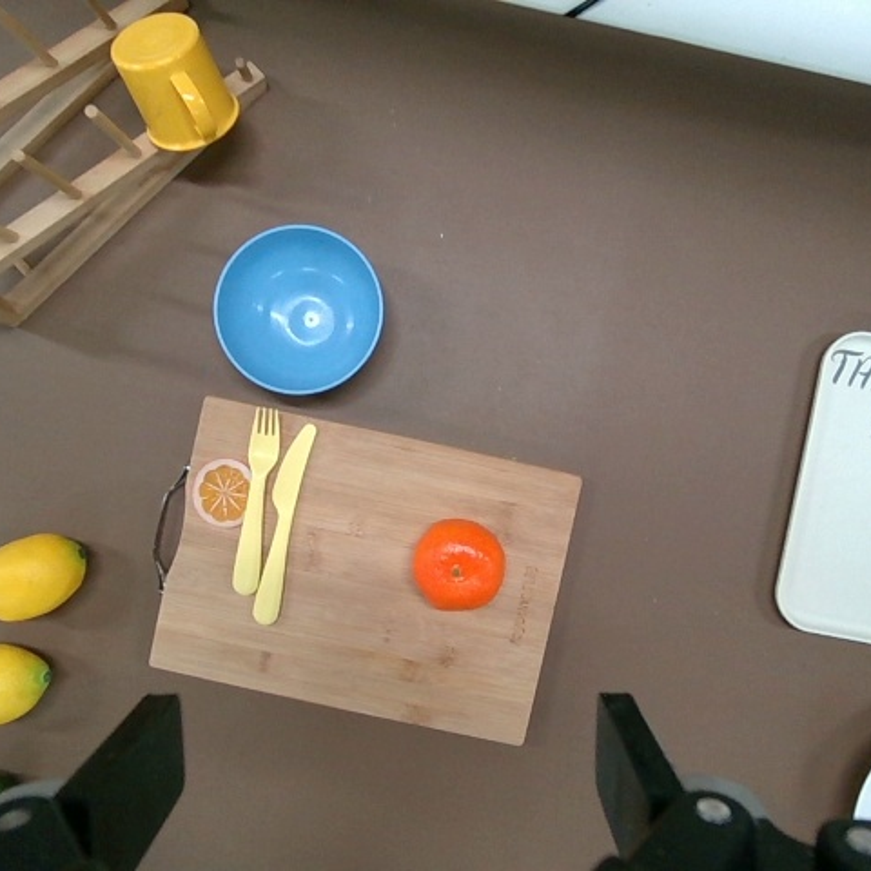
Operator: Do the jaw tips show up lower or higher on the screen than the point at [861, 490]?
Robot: lower
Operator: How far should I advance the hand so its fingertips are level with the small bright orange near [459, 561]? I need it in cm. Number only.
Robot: 37.4
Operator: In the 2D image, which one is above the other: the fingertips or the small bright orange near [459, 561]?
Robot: the small bright orange near [459, 561]
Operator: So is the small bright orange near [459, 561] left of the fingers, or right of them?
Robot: right
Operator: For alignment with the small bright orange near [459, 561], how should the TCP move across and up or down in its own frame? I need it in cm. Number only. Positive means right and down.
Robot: 2.8, 6.2
